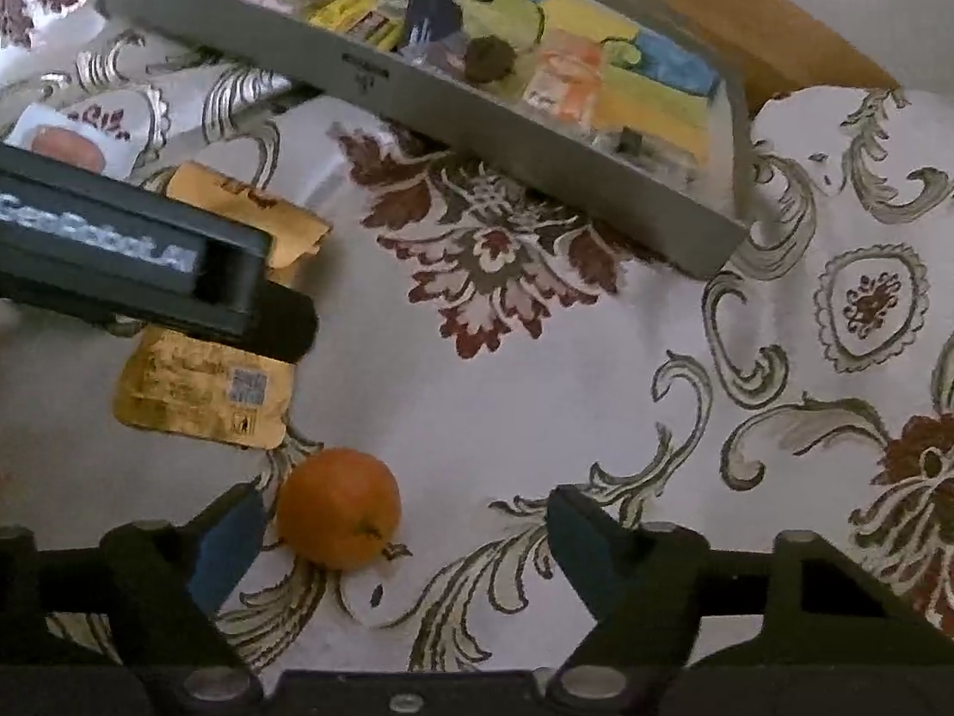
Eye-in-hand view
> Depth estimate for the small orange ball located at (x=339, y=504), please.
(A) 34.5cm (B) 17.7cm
(B)
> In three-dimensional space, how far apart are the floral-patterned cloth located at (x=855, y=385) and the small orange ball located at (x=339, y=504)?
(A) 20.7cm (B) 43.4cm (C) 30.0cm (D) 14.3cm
(A)
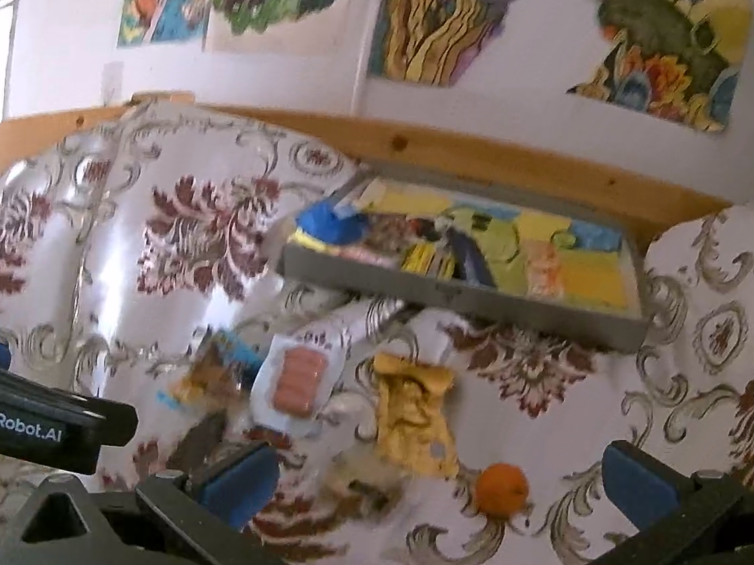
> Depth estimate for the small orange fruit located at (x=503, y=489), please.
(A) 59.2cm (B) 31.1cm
(B)
